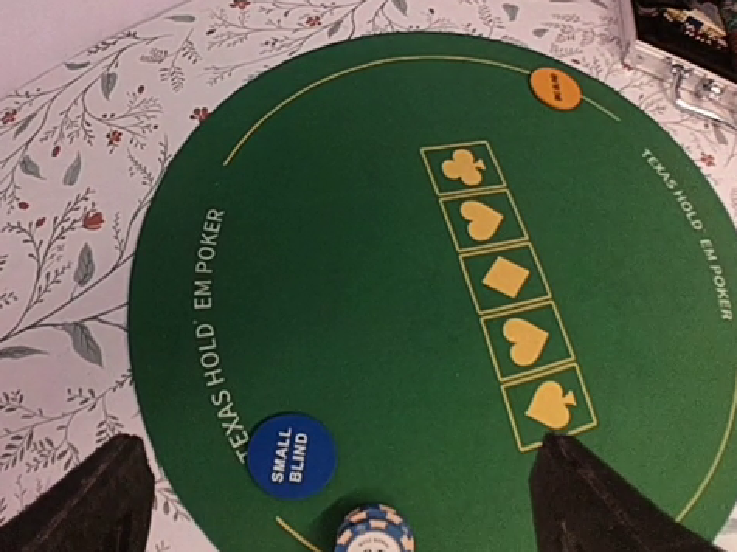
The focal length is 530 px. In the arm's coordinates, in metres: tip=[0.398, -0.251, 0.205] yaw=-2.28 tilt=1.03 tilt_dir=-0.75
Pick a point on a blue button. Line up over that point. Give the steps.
Blue button: at (290, 450)
Going straight down, the gripper lands at: (314, 495)
Error right in the picture ≈ -0.014 m
Error up in the picture ≈ 0.025 m
Picture right, in the arm's axes = (cos(yaw), sin(yaw)) = (cos(-2.28), sin(-2.28)) = (-0.651, -0.759)
Picture up, in the arm's axes = (-sin(yaw), cos(yaw)) = (0.759, -0.651)
Move = error right × picture right + error up × picture up = -0.014 × (-0.651, -0.759) + 0.025 × (0.759, -0.651) = (0.028, -0.006) m
Goal = tip + move = (0.398, -0.251) + (0.028, -0.006) = (0.426, -0.257) m
Length of the move = √(0.028² + (-0.006)²) = 0.029 m
Lined up to begin with (within 0.02 m)? 0.029 ≥ 0.02, so no
